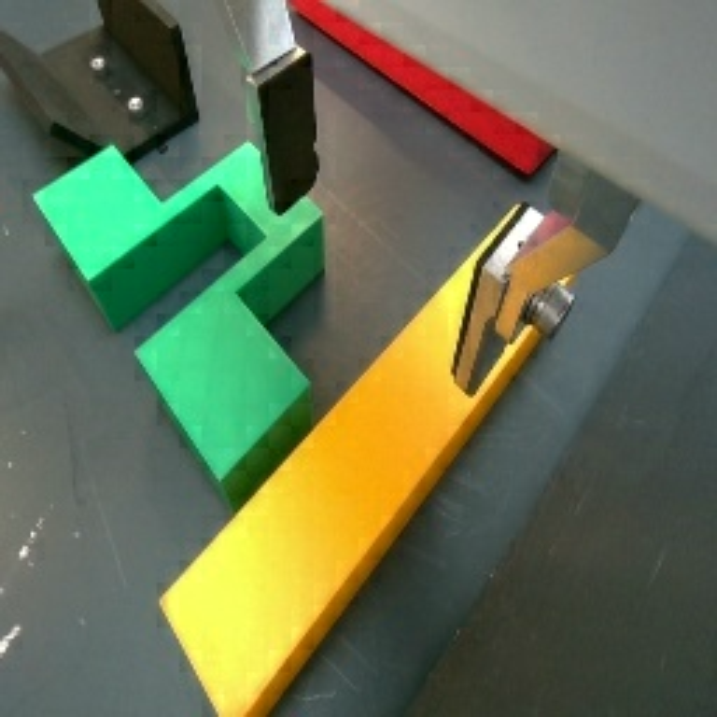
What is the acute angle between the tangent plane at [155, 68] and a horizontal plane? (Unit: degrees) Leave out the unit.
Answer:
86
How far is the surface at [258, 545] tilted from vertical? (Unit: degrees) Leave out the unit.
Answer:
90
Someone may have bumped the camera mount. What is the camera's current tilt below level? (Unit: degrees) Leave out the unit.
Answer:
56
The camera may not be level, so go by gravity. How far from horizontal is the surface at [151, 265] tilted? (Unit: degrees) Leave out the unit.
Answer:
89
